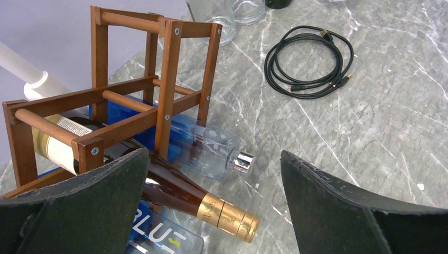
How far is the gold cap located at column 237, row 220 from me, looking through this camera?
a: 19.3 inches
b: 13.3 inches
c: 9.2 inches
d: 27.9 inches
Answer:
c
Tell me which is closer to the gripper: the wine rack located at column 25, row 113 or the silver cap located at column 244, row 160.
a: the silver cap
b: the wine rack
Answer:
a
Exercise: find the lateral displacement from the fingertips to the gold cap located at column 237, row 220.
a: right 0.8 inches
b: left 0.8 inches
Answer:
a
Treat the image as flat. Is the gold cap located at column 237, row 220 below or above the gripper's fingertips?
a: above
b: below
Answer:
b
